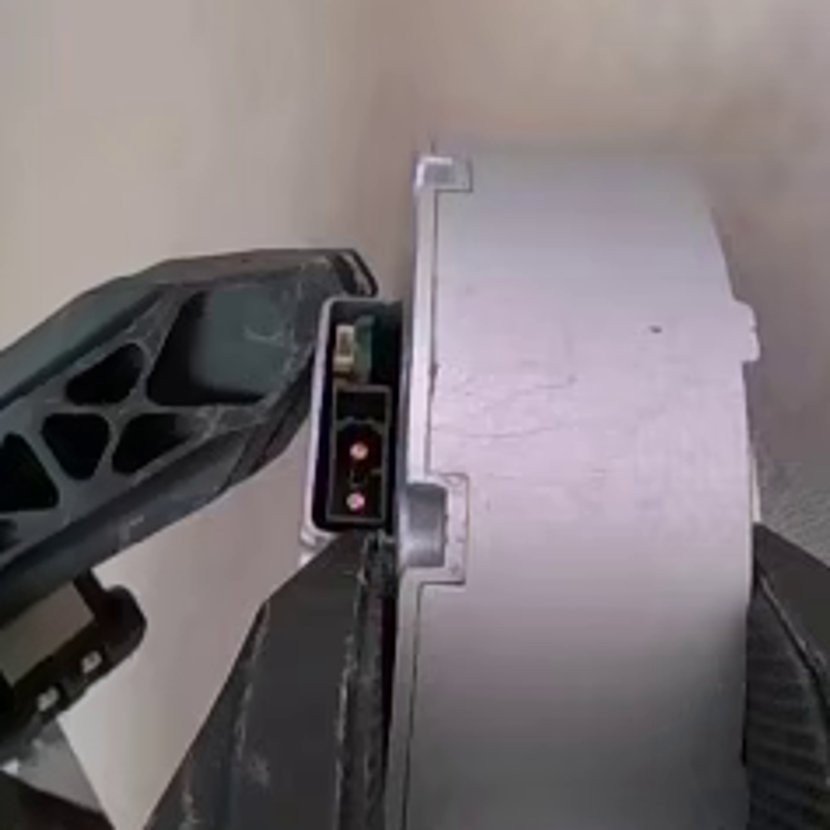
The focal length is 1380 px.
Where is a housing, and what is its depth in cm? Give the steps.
Position in the image: (565, 590)
Opposite edges: (401, 619), (744, 632)
Size in the image = √((744 − 401)² + (632 − 619)²) = 343 px
True size ≈ 2.2 cm
Distance = focal length × true size ÷ size in the image = 1380 × 2.2 ÷ 343 = 8.9 cm
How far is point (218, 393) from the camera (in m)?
0.14
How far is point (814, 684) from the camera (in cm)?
7.8
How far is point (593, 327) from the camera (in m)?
0.10
